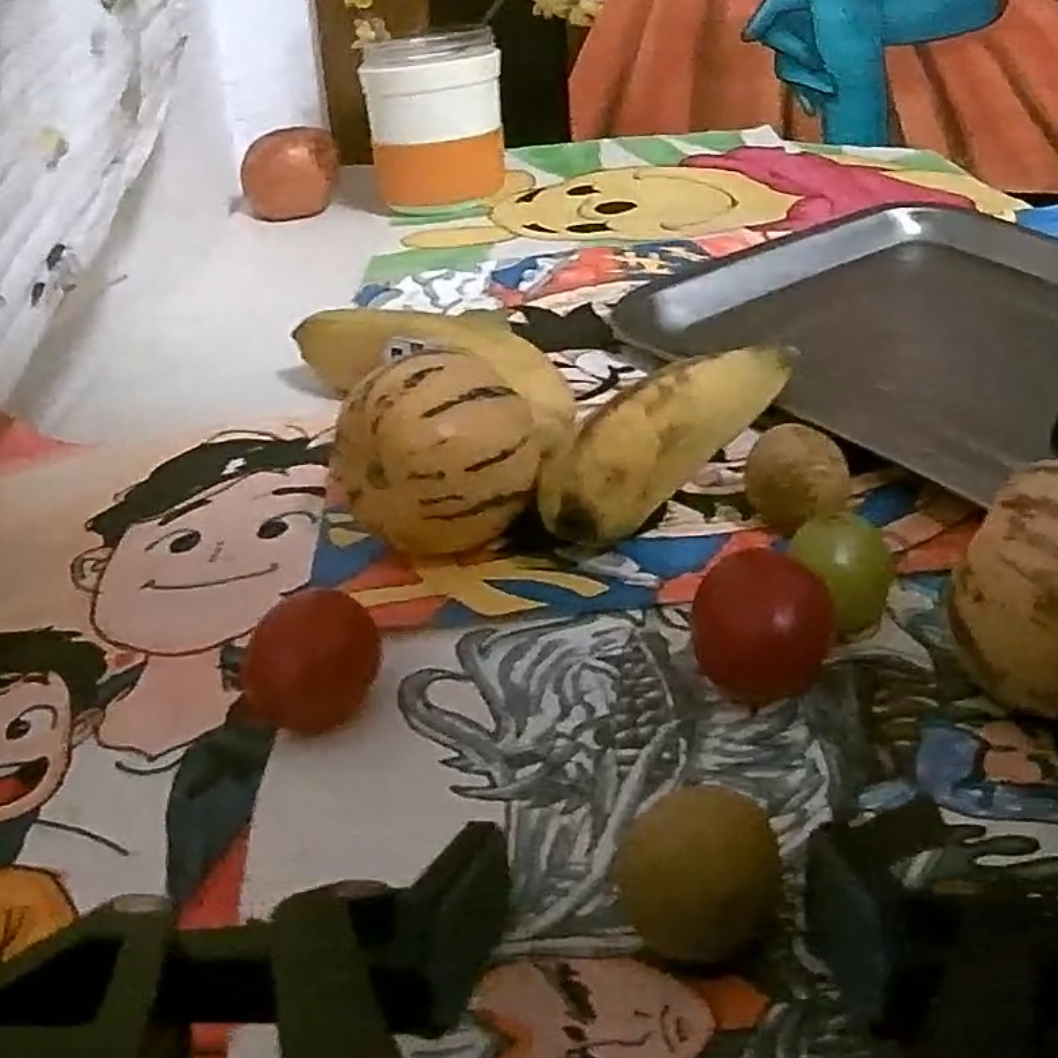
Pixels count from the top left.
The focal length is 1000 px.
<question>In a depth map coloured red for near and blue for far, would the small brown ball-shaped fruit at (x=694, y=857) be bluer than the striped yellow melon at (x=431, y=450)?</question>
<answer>No.</answer>
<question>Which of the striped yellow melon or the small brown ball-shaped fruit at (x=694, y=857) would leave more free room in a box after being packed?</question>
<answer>The small brown ball-shaped fruit.</answer>
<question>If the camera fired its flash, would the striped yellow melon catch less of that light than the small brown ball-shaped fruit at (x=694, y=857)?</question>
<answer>Yes.</answer>
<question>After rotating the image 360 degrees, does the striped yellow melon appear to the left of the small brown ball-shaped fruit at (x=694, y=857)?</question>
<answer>Yes.</answer>
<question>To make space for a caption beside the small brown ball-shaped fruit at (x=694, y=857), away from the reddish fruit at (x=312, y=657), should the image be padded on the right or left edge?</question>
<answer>Right.</answer>
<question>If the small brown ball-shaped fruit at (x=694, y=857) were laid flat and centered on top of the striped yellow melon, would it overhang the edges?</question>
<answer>No.</answer>
